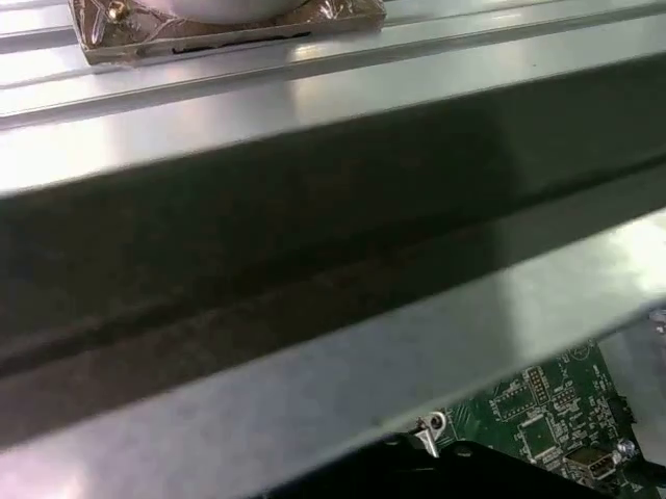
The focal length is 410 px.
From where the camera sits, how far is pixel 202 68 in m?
0.212

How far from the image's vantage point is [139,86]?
0.665 feet

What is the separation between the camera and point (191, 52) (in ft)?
0.697

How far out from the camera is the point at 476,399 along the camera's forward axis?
0.610 feet

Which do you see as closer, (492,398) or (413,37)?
(492,398)

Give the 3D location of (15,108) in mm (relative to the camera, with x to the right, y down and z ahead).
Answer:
(-144, -67, 186)

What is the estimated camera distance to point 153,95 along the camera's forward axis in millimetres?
204

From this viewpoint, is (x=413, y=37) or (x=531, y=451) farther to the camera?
(x=413, y=37)

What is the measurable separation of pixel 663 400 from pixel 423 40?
0.247m

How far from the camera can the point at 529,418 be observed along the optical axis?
19.0cm

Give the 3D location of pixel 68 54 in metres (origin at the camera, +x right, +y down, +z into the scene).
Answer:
(-0.127, -0.097, 0.197)

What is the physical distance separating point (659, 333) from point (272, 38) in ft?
0.896

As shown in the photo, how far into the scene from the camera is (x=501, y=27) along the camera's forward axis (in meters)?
0.263

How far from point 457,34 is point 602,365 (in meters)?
0.207

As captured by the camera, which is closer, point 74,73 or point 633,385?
point 74,73

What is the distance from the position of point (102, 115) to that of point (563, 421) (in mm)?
267

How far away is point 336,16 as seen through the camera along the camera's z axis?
0.225 meters
